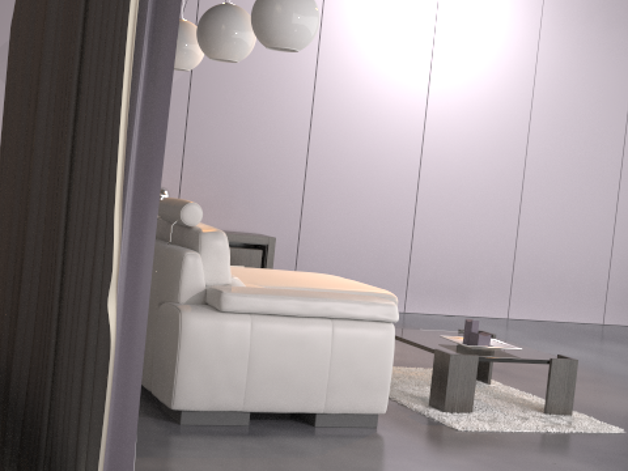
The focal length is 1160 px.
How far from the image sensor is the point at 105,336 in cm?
237

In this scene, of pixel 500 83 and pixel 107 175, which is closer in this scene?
pixel 107 175

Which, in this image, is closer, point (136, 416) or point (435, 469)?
point (136, 416)

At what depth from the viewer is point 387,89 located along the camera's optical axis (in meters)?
9.33

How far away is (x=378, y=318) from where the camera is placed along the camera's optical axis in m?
4.74

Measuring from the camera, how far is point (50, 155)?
3174mm

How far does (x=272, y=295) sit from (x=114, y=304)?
89.6 inches

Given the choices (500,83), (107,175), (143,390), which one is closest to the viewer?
(107,175)

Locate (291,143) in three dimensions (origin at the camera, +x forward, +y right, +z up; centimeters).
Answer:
(906, -18, 72)

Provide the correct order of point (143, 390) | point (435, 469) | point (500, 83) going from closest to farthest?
point (435, 469)
point (143, 390)
point (500, 83)

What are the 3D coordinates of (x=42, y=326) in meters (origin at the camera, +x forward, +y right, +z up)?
(3.12, -0.73, -0.24)

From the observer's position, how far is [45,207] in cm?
327

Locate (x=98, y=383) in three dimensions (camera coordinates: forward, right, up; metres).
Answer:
(2.38, -0.44, -0.30)

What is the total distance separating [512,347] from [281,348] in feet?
4.98

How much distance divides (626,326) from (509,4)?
3.07 meters

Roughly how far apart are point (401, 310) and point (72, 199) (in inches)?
272

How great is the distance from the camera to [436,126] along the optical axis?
31.2 ft

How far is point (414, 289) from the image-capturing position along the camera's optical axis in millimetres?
9571

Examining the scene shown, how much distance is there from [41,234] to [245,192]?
5695 mm

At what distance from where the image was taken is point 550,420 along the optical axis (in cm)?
533

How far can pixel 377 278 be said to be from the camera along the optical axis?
943cm

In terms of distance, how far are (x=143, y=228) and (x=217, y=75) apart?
20.1 feet
